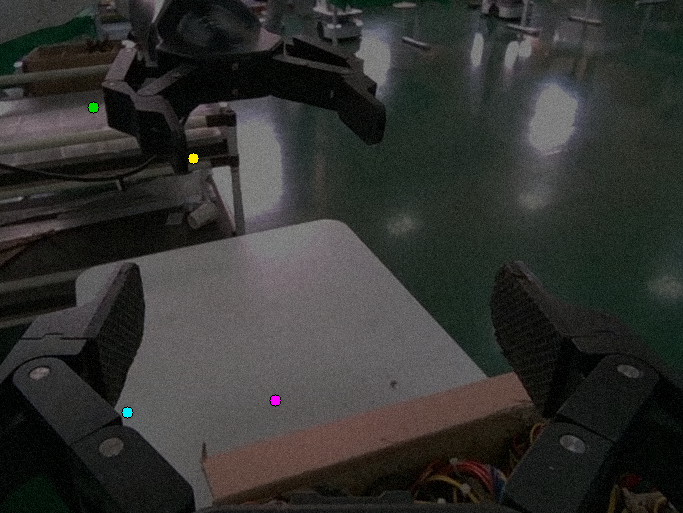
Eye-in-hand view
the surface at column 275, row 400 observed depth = 797 mm
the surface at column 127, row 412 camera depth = 768 mm
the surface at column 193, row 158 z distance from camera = 1382 mm
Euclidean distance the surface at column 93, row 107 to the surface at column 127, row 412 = 1088 mm
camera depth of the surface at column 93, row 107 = 1522 mm
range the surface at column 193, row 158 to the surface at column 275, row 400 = 800 mm
